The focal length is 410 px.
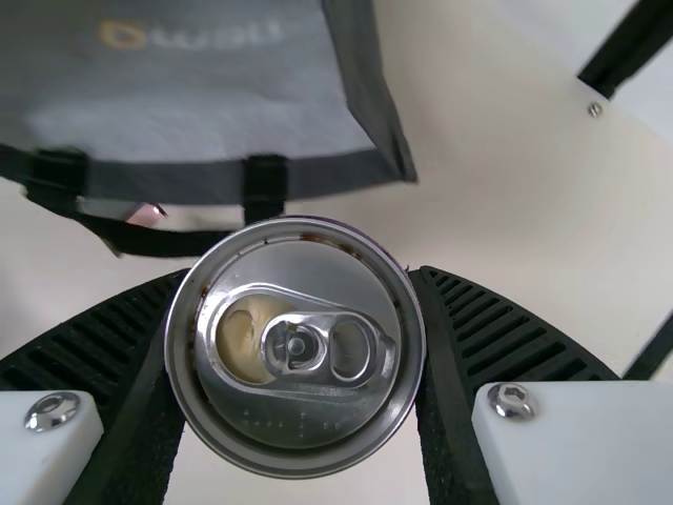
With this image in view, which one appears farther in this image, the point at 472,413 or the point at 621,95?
the point at 621,95

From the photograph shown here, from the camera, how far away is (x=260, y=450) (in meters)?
0.08

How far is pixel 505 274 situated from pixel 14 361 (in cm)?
35.2

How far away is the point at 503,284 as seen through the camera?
358 millimetres

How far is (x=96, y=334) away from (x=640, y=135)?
1.552 ft

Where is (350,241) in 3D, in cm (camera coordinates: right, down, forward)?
(0.3, -0.2, 9.1)

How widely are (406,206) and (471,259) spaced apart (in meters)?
0.07

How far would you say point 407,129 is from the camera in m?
0.40

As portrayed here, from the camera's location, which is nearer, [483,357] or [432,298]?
[483,357]

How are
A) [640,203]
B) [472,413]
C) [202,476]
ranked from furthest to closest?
[640,203], [202,476], [472,413]

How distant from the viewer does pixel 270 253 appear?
0.09 m

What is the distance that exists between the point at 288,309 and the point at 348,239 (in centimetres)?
2.0

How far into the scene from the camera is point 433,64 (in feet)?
1.35

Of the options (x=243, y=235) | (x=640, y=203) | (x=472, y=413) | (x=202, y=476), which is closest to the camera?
(x=472, y=413)

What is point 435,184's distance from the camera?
0.38m

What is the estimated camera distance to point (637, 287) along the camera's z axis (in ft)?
1.17

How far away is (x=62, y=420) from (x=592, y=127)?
0.46 meters

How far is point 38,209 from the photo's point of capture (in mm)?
383

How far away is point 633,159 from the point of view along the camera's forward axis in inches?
15.09

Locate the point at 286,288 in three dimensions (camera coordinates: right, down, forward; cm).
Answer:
(-1.1, 0.8, 8.9)

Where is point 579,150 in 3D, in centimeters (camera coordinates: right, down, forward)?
(22.9, -9.5, 38.7)

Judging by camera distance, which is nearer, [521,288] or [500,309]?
[500,309]

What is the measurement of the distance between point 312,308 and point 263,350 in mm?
13
